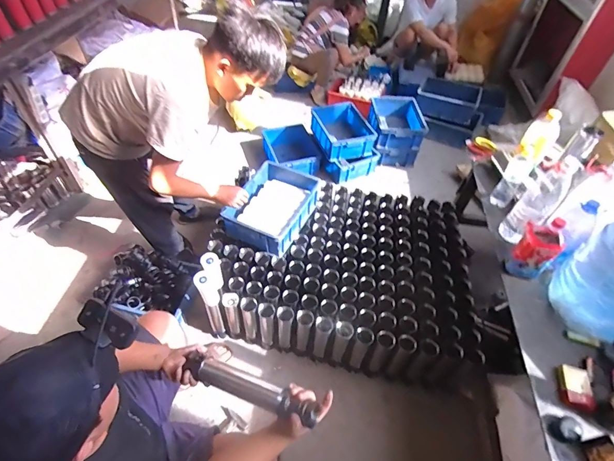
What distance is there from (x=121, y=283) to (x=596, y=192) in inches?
71.73

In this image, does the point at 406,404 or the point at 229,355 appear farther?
the point at 229,355

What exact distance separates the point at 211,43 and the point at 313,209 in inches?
35.88

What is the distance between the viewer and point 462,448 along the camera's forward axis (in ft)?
4.415

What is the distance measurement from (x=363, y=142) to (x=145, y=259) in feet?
4.867

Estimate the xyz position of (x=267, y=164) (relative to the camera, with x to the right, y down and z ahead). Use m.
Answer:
(-0.205, -0.333, 1.791)

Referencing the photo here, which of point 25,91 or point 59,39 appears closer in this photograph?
point 25,91

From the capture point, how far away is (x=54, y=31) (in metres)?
1.819

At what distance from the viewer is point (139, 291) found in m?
1.616

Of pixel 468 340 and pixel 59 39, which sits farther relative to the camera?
pixel 59 39

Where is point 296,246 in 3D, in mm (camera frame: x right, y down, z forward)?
(-51, 75, 1615)

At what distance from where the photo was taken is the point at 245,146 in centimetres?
273.4

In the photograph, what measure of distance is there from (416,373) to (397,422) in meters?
0.193

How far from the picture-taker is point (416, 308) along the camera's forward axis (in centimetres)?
143.8

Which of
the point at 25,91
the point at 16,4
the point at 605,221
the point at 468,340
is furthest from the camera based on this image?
the point at 16,4

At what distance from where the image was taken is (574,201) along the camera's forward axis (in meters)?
1.169

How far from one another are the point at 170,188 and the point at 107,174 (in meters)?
0.397

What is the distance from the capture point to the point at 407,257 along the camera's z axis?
64.14 inches

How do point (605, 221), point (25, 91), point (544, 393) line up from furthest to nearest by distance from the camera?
point (25, 91) → point (605, 221) → point (544, 393)

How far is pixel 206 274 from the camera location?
4.167 ft

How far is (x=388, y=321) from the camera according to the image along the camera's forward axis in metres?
1.397

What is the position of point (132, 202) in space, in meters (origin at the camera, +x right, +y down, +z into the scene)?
(-0.767, -0.124, 1.498)

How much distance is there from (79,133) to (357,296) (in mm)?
1186
